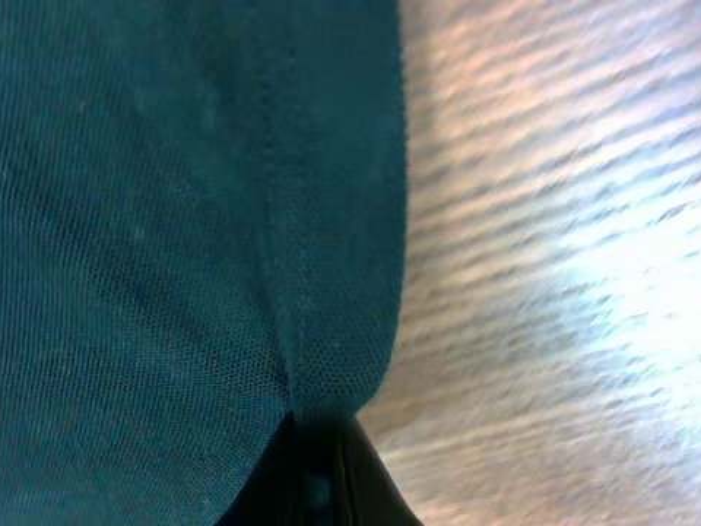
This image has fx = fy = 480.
The camera is separated from the surface at 529,86 by 7.4 cm.
The surface at 690,252 appears at a camera distance of 8.5 cm.
The vector from the surface at 406,181 to the surface at 46,212 has a length of 6.2 cm.
The surface at 406,181 is at a depth of 8.0 cm.
In this image, the depth of the surface at 266,86 is roughly 7.2 cm.
The camera is separated from the surface at 273,409 by 9.5 cm.
